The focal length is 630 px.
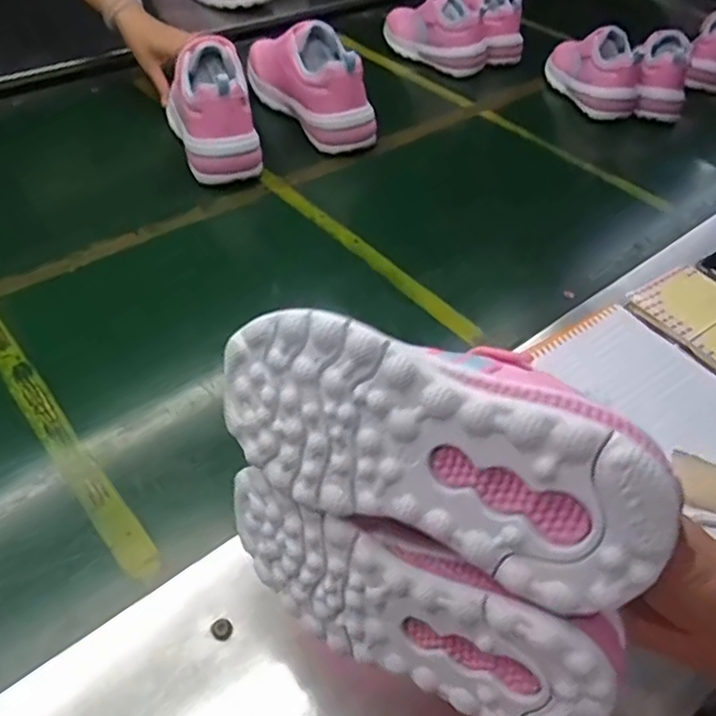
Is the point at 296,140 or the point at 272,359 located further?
the point at 296,140

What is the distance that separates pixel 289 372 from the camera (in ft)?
0.861

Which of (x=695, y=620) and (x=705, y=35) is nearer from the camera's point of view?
(x=695, y=620)

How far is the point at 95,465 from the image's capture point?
48.4cm

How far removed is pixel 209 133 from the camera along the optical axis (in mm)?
744

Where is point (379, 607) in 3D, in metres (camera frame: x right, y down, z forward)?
(0.009, 0.112, 0.274)

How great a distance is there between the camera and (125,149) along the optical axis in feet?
3.362

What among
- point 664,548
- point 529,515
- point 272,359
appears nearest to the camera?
point 664,548

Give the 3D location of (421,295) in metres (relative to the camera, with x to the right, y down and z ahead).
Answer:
(0.066, -0.063, 0.641)

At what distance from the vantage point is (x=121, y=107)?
98.3 cm

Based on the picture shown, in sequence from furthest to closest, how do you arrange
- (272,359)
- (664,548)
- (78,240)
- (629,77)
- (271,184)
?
(78,240)
(629,77)
(271,184)
(272,359)
(664,548)

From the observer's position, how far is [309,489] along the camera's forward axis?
0.270m

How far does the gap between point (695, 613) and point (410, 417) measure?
166 millimetres

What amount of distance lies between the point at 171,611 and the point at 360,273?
1.239 feet

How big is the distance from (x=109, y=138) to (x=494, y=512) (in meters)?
0.983

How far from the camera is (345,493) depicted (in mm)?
259

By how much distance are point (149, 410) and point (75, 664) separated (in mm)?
210

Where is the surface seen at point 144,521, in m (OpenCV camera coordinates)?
(-0.156, 0.120, 0.456)

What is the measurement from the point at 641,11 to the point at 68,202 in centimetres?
118.4

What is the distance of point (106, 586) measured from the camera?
424mm

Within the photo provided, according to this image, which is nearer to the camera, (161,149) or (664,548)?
(664,548)

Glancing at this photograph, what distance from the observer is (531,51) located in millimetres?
1057

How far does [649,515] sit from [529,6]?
142.2 cm
